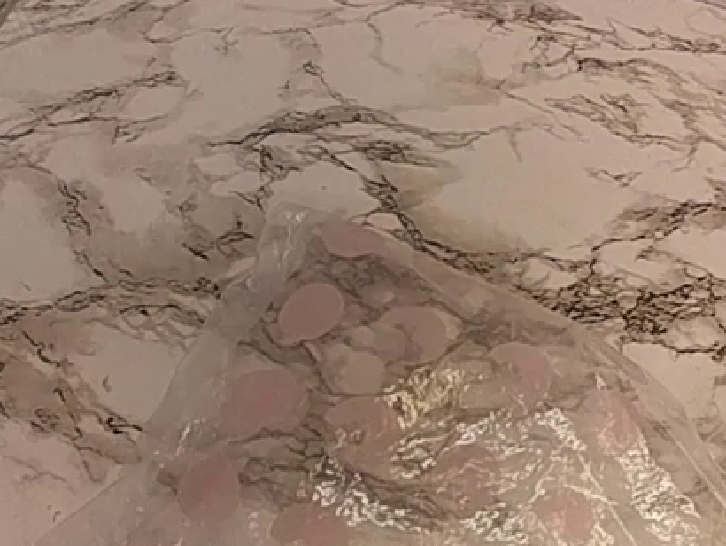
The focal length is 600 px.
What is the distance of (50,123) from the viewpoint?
0.335 meters

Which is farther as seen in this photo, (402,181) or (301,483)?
(402,181)

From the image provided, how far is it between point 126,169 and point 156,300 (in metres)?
0.086

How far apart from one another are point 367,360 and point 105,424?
5.03 inches

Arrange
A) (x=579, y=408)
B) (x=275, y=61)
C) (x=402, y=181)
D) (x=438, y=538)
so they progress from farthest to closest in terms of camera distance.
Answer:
(x=275, y=61) → (x=402, y=181) → (x=579, y=408) → (x=438, y=538)

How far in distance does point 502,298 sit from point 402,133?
11.2 cm

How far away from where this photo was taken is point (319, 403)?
26.5 cm

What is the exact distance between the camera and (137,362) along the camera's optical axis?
270mm

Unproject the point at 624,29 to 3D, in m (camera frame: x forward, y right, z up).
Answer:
(0.393, 0.190, 0.185)

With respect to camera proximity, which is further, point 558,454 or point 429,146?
point 429,146

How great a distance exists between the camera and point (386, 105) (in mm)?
343

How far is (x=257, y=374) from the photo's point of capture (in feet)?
0.886

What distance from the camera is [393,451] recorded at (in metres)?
0.256

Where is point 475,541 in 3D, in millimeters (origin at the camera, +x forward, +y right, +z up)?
(238, 47, -116)

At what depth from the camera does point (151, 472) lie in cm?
24.8

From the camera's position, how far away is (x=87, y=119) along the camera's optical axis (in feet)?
1.100

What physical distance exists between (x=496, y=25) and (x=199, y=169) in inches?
8.74

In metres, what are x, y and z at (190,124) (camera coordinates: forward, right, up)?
(0.334, -0.102, 0.086)

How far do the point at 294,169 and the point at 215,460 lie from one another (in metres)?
0.157

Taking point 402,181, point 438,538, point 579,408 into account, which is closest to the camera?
point 438,538

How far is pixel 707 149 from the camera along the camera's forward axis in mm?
344

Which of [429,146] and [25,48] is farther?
[25,48]

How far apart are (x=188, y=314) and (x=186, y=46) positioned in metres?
0.188
